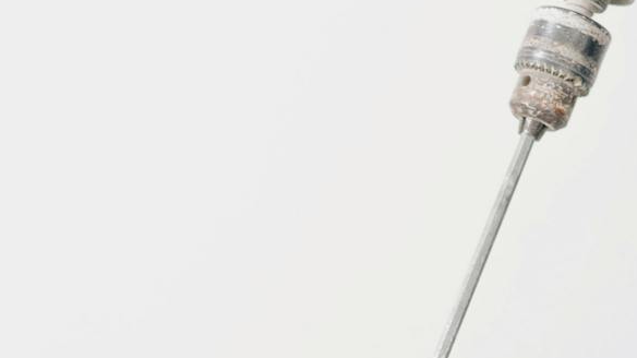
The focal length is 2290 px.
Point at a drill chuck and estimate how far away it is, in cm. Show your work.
Pixel: (556, 67)
Edge pixels: (529, 131), (579, 10)
Apparent size = sqrt((579 - 529)^2 + (131 - 10)^2) = 131 px
Physical size ≈ 7.3 cm
Depth = focal length * physical size / apparent size = 2290 * 7.3 / 131 = 127.6 cm
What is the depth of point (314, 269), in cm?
163.1
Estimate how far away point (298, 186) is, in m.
1.63
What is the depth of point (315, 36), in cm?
163.0
